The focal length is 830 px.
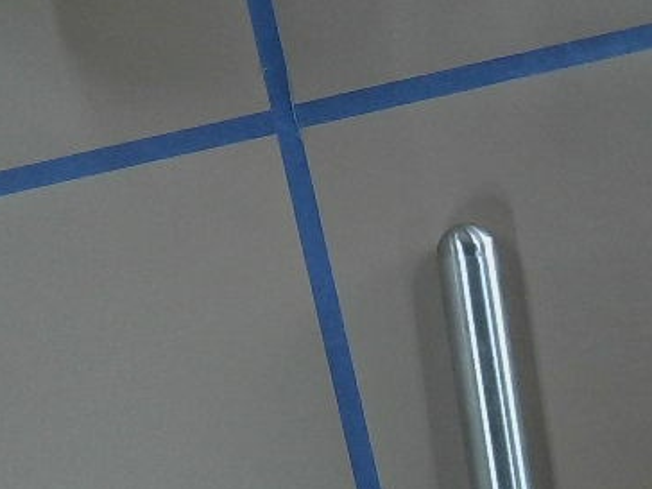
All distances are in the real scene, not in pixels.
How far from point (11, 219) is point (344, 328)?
144 mm

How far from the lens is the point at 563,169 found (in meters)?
0.34

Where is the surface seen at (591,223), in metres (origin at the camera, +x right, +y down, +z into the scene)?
(0.109, -0.009, 0.341)

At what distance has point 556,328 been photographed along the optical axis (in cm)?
34.1

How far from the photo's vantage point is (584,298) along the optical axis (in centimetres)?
34.1

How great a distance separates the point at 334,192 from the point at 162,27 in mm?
95

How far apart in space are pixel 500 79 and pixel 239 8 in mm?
109

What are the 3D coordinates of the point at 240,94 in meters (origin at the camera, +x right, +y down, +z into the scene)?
(-0.034, -0.061, 0.343)

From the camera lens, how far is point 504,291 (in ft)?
1.12

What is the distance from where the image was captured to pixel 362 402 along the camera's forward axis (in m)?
0.34

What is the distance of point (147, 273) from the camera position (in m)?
0.34

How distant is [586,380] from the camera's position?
13.41 inches

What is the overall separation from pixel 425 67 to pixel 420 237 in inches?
2.70

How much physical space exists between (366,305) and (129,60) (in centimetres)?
13.8

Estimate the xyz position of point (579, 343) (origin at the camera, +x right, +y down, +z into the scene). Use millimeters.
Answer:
(105, 41, 341)

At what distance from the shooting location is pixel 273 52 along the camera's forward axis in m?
0.34

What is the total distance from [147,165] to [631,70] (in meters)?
0.20

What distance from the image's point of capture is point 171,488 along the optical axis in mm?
344
